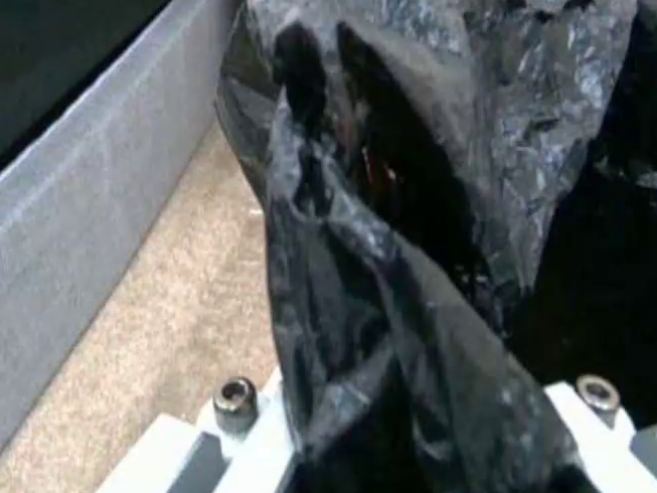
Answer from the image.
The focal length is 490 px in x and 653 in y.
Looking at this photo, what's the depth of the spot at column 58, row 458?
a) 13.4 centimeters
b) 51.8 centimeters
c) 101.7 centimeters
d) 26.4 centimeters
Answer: b
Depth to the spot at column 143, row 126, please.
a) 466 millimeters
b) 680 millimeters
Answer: b
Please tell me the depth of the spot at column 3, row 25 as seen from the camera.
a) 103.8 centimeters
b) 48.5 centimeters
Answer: b
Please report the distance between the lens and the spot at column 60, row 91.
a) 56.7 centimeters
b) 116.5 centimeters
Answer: a
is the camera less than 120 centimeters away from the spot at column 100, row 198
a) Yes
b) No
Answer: a
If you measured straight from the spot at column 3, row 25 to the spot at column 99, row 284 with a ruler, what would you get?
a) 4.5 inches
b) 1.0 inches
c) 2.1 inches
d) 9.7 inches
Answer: d
